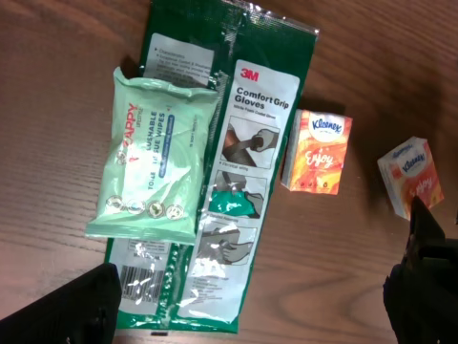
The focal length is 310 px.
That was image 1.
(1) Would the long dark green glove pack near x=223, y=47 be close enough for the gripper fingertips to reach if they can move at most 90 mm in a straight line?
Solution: No
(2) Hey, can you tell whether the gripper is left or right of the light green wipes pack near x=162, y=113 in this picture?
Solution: right
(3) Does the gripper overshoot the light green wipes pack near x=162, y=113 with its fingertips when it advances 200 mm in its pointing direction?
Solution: Yes
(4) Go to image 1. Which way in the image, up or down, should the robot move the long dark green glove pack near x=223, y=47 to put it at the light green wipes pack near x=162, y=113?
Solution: down
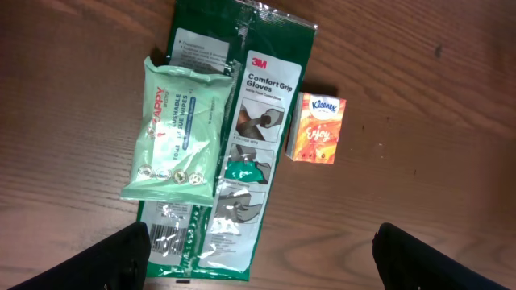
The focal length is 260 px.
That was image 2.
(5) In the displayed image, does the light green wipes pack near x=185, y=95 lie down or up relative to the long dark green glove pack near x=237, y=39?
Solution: down
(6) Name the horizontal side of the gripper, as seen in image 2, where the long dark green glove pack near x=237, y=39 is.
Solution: left
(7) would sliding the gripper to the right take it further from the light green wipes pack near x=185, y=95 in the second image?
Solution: Yes
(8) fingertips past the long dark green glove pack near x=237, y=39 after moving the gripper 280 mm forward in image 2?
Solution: Yes
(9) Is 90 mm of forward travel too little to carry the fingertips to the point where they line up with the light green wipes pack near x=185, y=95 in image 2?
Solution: Yes
